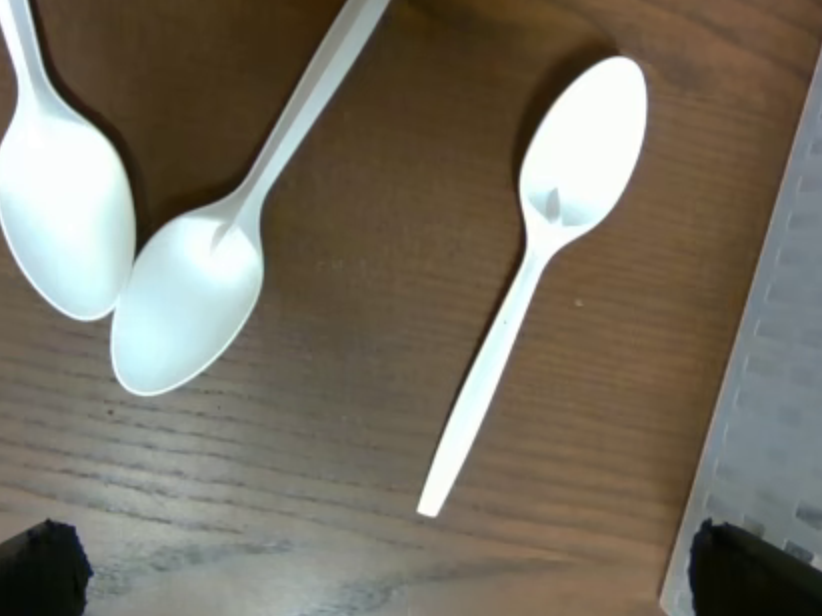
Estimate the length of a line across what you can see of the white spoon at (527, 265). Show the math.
Real size ≈ 14.3 cm
Edges: (440, 440), (630, 60)
Apparent size = √((630 − 440)² + (440 − 60)²) = 425 px
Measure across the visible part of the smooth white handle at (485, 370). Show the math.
Real size ≈ 10.3 cm
Edges: (426, 515), (536, 249)
Apparent size = √((536 − 426)² + (515 − 249)²) = 288 px
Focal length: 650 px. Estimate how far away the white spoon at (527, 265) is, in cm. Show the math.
Distance = focal length × real size ÷ apparent size = 650 × 14.3 ÷ 425 = 21.9 cm
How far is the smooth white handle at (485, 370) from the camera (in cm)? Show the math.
Distance = focal length × real size ÷ apparent size = 650 × 10.3 ÷ 288 = 23.2 cm
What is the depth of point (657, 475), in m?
0.255
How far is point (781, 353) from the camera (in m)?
0.229
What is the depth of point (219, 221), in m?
0.199
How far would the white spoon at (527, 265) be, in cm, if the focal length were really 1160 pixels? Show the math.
Distance = focal length × real size ÷ apparent size = 1160 × 14.3 ÷ 425 = 39.0 cm
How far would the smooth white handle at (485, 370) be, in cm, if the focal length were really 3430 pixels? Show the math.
Distance = focal length × real size ÷ apparent size = 3430 × 10.3 ÷ 288 = 122.7 cm
